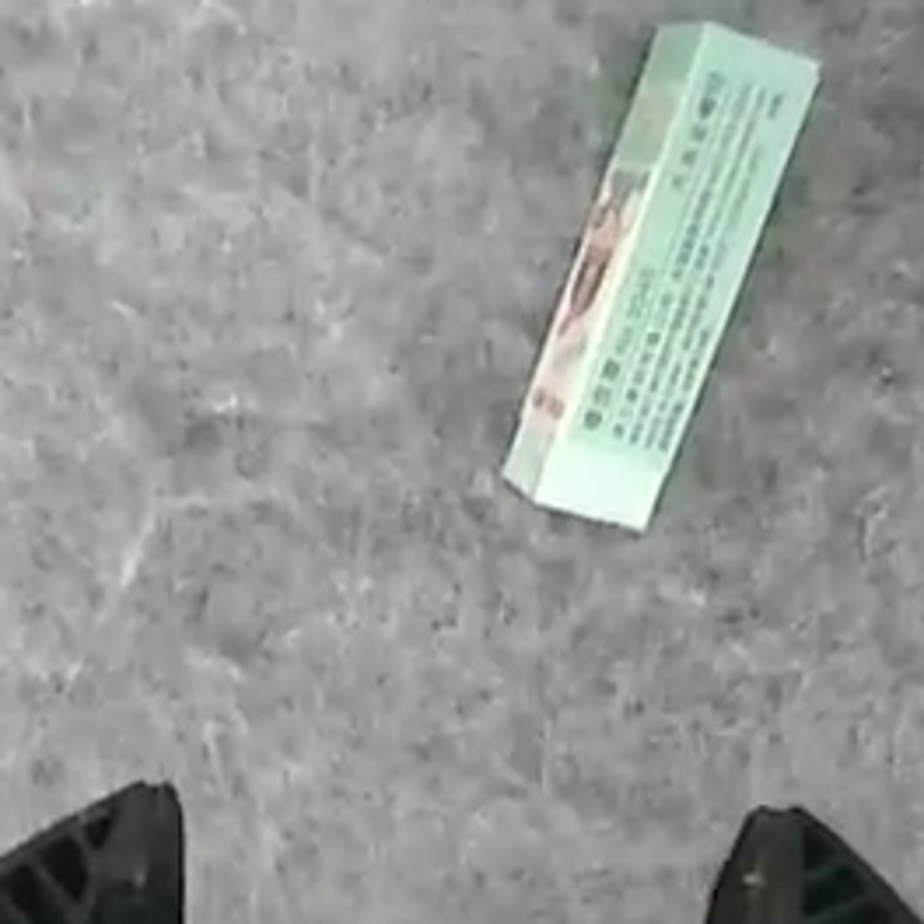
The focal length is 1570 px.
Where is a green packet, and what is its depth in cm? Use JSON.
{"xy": [663, 274], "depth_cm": 19.2}
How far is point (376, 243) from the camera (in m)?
0.208
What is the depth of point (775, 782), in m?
0.225
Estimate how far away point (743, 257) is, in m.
0.193
